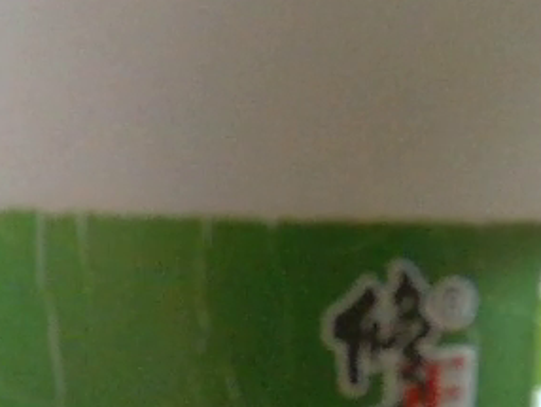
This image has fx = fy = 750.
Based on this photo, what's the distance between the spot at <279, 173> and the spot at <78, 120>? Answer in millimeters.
~13 millimeters
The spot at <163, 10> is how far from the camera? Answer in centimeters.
~4.6 centimeters
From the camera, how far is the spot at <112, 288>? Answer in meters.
~0.045 meters
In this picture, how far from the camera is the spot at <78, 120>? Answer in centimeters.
~4.6 centimeters
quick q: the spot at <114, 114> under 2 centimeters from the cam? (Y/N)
N
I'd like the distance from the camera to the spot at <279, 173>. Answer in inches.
~1.8 inches
